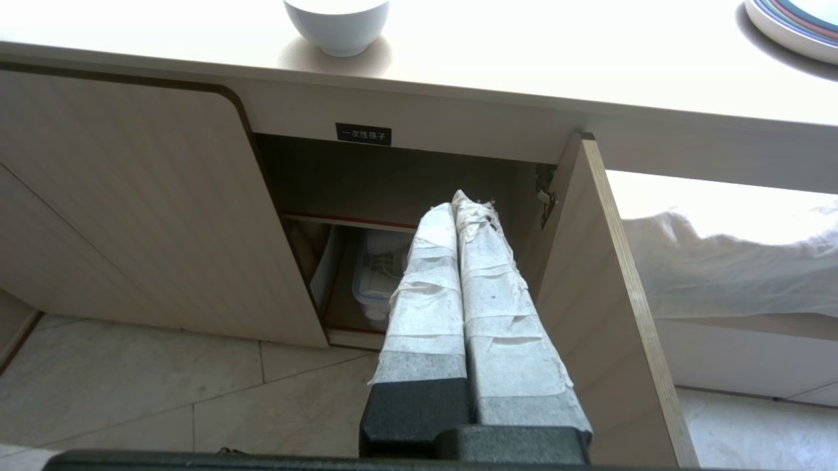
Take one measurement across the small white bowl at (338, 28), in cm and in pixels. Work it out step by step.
True size ≈ 8.4 cm
Endpoints: (296, 28), (383, 28)
Apparent size = 383 - 296 = 87 px
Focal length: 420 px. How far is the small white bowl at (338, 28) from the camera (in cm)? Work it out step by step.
Distance = focal length * true size / apparent size = 420 * 8.4 / 87 = 40.6 cm
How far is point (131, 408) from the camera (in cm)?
111.9
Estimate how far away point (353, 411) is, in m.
1.136
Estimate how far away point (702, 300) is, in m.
0.840
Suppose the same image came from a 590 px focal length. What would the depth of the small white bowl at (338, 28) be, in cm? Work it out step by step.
Distance = focal length * true size / apparent size = 590 * 8.4 / 87 = 57.0 cm
